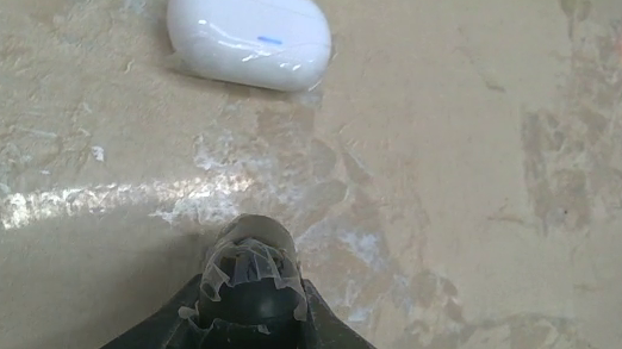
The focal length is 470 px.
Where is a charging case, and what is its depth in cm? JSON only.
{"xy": [249, 30], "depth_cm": 16.5}
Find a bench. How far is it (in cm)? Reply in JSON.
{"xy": [33, 159], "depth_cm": 14.7}
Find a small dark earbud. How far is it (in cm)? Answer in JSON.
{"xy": [248, 325], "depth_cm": 10.2}
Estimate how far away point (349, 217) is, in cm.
20.9
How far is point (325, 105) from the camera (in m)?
0.209
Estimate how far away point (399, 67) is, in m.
0.236
